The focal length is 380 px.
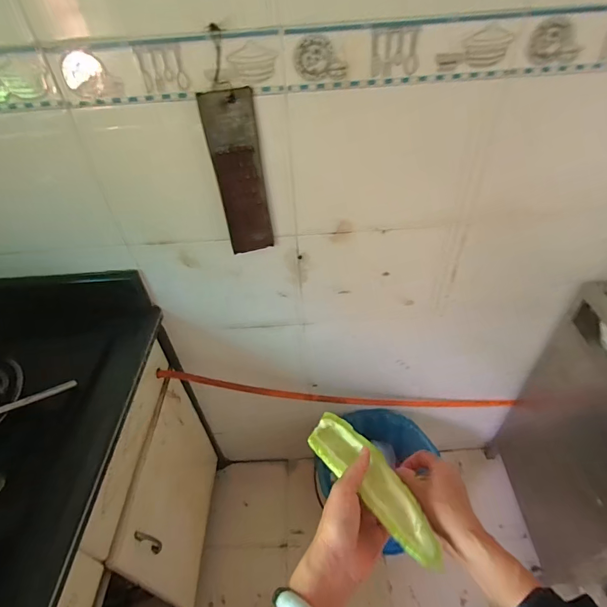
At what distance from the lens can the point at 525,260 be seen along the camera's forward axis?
1.079 m

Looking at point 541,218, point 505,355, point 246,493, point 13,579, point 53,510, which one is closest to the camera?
point 13,579

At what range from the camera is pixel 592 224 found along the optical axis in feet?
2.953

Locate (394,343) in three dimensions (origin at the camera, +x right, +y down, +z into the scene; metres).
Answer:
(0.253, 0.111, 1.050)

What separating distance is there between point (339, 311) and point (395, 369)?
296 mm

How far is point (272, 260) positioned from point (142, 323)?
0.299m

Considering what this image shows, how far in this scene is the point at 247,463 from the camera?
1.353m

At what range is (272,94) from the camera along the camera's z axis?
0.570 m

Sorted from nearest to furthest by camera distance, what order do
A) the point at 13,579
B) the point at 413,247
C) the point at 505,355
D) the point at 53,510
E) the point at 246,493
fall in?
the point at 13,579 → the point at 53,510 → the point at 413,247 → the point at 505,355 → the point at 246,493

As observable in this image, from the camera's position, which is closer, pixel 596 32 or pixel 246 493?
pixel 596 32

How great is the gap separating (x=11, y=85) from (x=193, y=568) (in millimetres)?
1162

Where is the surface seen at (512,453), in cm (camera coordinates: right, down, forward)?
(63.7, 45.7, 114.9)

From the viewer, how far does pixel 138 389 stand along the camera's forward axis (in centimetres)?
73.9

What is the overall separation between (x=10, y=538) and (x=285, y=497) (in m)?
0.970

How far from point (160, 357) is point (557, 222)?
105.6 cm

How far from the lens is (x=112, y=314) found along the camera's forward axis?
754mm

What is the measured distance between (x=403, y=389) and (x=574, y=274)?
538 millimetres

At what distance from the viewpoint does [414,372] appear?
3.562 ft

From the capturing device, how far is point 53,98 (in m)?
0.568

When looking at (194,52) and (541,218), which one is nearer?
(194,52)

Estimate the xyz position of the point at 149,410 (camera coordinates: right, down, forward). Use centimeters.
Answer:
(-33.3, 23.0, 81.0)

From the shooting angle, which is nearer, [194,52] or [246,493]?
[194,52]

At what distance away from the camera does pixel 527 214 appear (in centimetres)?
103.3
